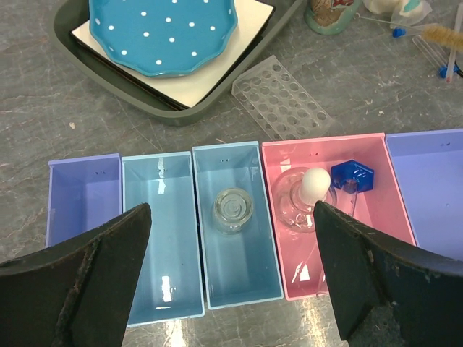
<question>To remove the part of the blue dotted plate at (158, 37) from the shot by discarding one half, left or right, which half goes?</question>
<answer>left</answer>
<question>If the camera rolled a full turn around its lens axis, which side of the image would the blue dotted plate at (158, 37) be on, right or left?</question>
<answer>left</answer>
